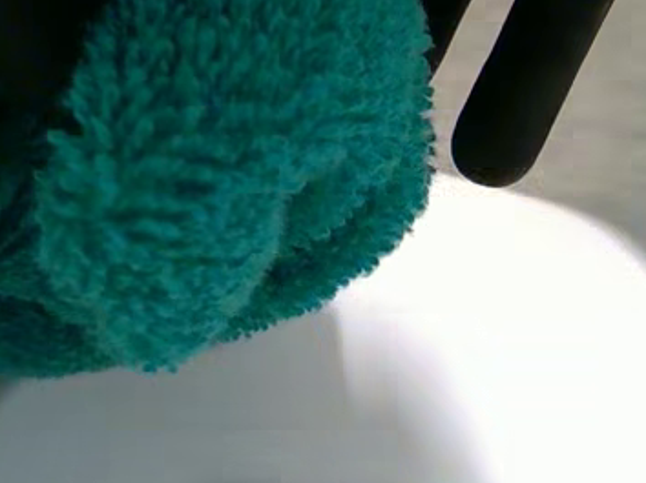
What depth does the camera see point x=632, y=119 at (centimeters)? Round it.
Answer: 54
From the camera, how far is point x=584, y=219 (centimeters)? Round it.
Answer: 54
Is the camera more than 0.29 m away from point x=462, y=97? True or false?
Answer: True.
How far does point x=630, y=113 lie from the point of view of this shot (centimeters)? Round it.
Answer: 53
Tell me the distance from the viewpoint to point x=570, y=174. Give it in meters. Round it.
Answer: 0.55
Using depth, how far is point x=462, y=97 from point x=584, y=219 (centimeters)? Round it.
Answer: 13
